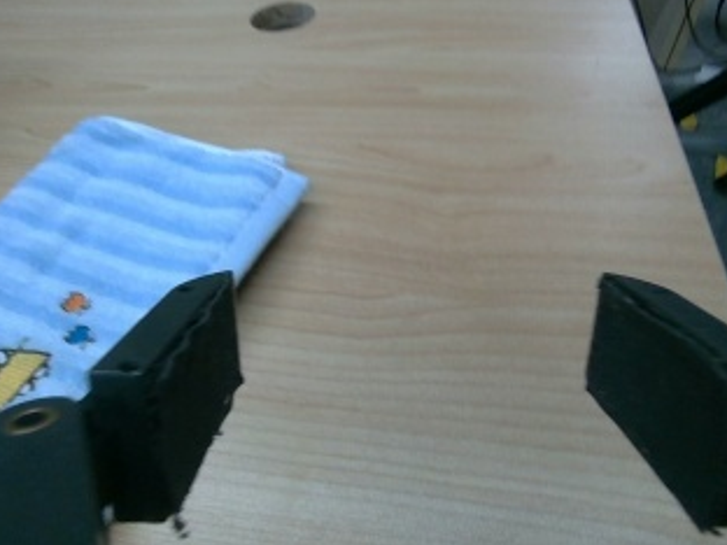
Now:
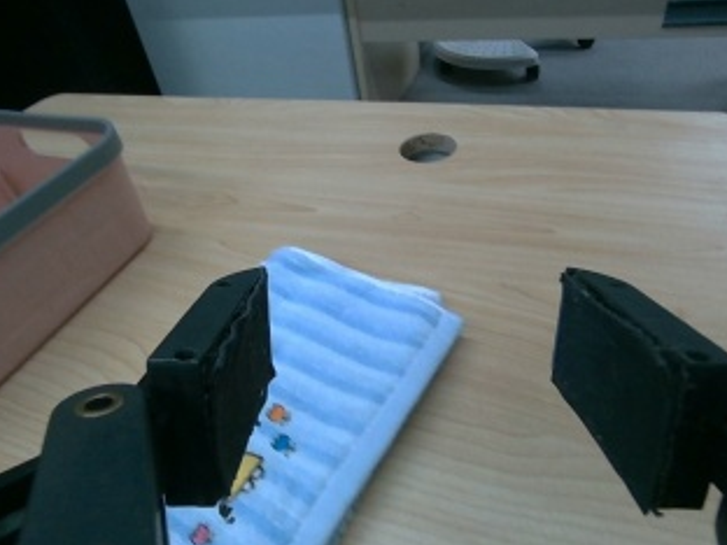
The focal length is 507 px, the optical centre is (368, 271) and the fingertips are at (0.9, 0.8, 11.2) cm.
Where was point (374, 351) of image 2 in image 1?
[201, 220]
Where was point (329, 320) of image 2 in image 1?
[147, 193]
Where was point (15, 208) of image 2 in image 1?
out of view
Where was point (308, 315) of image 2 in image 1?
[121, 190]
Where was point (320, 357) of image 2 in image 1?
[133, 234]
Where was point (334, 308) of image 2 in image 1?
[153, 179]
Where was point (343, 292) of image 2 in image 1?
[165, 160]
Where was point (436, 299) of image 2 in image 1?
[279, 161]
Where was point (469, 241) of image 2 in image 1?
[324, 105]
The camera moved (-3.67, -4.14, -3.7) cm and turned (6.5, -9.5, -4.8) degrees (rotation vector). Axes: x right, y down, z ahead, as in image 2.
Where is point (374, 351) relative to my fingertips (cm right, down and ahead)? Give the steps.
Same point in image 1: (201, 220)
Lens distortion: small
With the camera's turn undone = (201, 220) rotated by (-6.5, 9.5, 4.8) degrees = (293, 269)
Shift in y = 269 − 351 = -82 px
Pixels from centre = 269 − 271 = -2 px
Depth = (focal length × move down − pixels from centre × move ahead) ÷ shift = (507 × (-4.14) − (-2) × (-3.7)) ÷ (-82) = (-2098.98 − 7.4) ÷ (-82) = -2106.38 ÷ (-82) = 25.7 cm
Right of the camera = (x − centre x) × depth ÷ focal length = (374 − 368) × 25.7 ÷ 507 = 0.3 cm
Down from the camera = (y − centre y) × depth ÷ focal length = (351 − 271) × 25.7 ÷ 507 = 4.1 cm
From the fingertips = (right, down, depth) − fingertips = (0.3, 4.1, 25.7) − (0.9, 0.8, 11.2) = (-0.6, 3.3, 14.5) cm
Would closing now pinch that exact spot? no
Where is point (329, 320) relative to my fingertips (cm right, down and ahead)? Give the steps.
Same point in image 1: (147, 193)
Lens distortion: small
With the camera's turn undone = (147, 193) rotated by (-6.5, 9.5, 4.8) degrees = (247, 240)
Shift in x = 247 − 329 = -82 px
Pixels from centre = 247 − 368 = -121 px
Depth = (focal length × move right − pixels from centre × move ahead) ÷ shift = (507 × (-3.67) − (-121) × (-3.7)) ÷ (-82) = (-1860.69 − 447.7) ÷ (-82) = -2308.39 ÷ (-82) = 28.2 cm
Right of the camera = (x − centre x) × depth ÷ focal length = (329 − 368) × 28.2 ÷ 507 = -2.2 cm
Down from the camera = (y − centre y) × depth ÷ focal length = (320 − 271) × 28.2 ÷ 507 = 2.7 cm
From the fingertips = (right, down, depth) − fingertips = (-2.2, 2.7, 28.2) − (0.9, 0.8, 11.2) = (-3.1, 1.9, 17.0) cm
Would closing now pinch that exact spot? no
